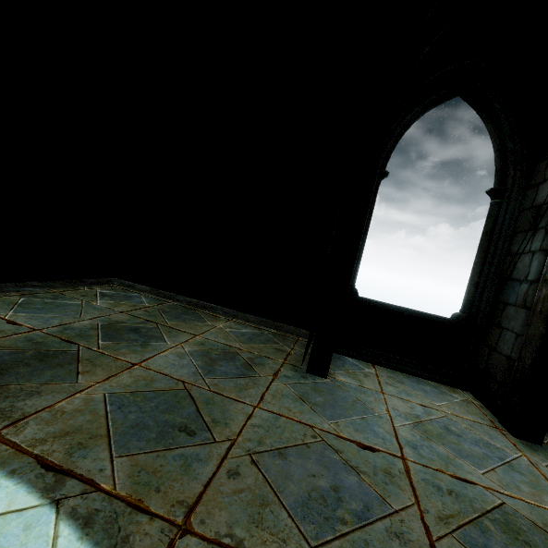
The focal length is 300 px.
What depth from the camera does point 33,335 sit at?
2.90 metres

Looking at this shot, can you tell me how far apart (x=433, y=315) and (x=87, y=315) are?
4.79 m

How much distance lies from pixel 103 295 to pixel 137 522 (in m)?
4.25

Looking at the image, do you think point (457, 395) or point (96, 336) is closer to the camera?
point (96, 336)

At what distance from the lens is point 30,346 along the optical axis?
2.69 metres

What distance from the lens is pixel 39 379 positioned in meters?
2.22

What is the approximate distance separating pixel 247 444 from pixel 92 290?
4.26 metres

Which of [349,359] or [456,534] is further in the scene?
[349,359]

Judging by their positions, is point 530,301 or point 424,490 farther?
point 530,301

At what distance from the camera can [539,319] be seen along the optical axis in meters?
3.12

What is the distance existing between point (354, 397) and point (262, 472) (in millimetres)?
1630

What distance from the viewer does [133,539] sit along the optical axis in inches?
49.4

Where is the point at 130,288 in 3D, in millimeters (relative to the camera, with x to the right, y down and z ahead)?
(-2684, 286, 5520)

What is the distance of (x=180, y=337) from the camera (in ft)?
12.3

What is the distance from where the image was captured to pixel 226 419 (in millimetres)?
2257

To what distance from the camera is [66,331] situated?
3.17m

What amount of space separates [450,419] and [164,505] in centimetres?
299

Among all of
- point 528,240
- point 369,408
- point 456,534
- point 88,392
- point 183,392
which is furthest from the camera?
point 528,240

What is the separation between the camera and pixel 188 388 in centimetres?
257

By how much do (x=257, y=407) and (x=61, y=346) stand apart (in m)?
1.97

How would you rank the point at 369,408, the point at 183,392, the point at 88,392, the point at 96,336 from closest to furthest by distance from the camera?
the point at 88,392, the point at 183,392, the point at 369,408, the point at 96,336

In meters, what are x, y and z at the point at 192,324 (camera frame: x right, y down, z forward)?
(-1.21, 0.76, 4.38)

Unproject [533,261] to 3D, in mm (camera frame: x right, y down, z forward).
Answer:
(3044, -135, 3485)
